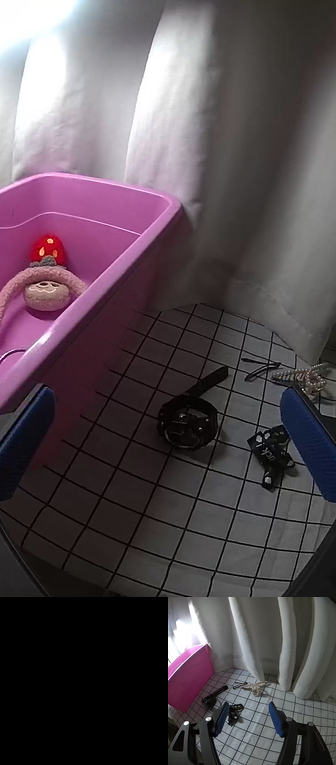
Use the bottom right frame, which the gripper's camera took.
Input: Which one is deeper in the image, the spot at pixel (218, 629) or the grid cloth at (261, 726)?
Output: The spot at pixel (218, 629)
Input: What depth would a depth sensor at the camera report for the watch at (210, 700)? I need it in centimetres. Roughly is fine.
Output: Approx. 28 centimeters
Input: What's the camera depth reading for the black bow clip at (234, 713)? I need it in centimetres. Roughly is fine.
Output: Approx. 27 centimeters
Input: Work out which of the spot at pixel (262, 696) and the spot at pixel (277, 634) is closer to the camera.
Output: The spot at pixel (277, 634)
